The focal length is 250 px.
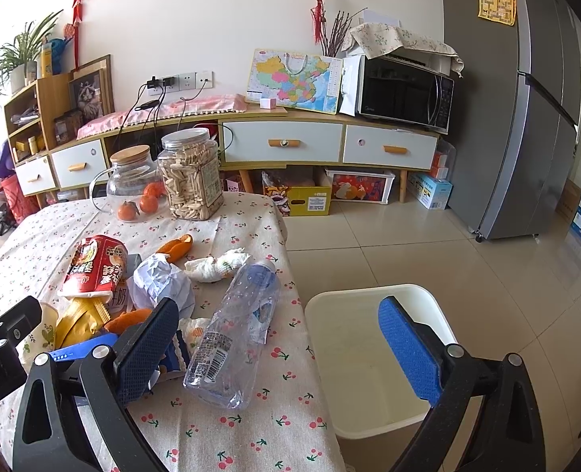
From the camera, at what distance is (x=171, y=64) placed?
34.06 inches

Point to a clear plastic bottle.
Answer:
(236, 331)

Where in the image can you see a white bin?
(376, 355)

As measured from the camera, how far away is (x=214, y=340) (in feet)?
0.59

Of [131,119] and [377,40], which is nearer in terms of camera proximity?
[377,40]

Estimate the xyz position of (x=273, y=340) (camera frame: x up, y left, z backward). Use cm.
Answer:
(-11.3, 1.7, -24.9)

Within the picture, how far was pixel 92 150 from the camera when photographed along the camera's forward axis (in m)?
0.78

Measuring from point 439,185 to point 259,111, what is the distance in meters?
0.94

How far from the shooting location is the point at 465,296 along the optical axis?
26.86 inches

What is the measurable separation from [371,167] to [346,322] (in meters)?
0.86

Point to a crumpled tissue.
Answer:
(218, 267)

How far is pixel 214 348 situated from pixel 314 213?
34.68 inches

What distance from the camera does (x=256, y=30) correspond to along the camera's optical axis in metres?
0.83

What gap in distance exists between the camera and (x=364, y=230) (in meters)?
0.97

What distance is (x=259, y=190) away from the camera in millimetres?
1071

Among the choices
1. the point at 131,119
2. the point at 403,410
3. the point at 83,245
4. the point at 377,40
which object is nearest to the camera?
the point at 83,245

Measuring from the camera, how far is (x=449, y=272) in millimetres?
776

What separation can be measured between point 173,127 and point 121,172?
2.134 feet

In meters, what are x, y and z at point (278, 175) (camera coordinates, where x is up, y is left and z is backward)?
(0.266, 0.050, -1.057)

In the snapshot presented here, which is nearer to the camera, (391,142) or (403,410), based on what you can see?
(403,410)
